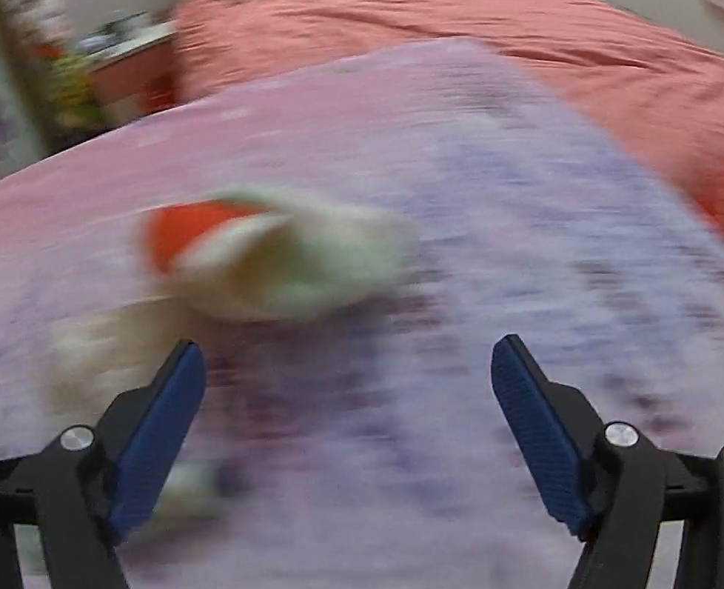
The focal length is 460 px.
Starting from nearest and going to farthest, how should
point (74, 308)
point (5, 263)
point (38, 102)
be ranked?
point (74, 308)
point (5, 263)
point (38, 102)

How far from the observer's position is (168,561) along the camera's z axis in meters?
0.134

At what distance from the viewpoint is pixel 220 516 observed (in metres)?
0.146

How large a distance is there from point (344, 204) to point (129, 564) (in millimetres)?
204

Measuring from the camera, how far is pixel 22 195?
0.310 meters

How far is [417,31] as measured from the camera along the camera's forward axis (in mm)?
1051

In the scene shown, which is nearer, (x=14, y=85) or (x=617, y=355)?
(x=617, y=355)

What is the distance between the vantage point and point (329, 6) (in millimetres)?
1263

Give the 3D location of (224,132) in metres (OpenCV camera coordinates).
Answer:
(-0.103, -0.119, 0.313)

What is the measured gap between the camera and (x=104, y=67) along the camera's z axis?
4.732 ft

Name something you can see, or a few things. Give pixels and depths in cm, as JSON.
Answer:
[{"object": "crumpled white-and-red wrapper", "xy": [280, 261], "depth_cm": 15.0}]

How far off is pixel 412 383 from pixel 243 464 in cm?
7.1

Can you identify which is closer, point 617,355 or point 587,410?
point 587,410

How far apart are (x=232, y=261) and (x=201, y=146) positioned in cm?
20.3

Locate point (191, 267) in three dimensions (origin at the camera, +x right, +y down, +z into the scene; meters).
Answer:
(-0.059, -0.008, 0.150)

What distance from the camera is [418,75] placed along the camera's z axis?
33.6 centimetres

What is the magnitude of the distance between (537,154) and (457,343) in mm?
142

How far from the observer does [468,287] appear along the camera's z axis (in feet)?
0.649
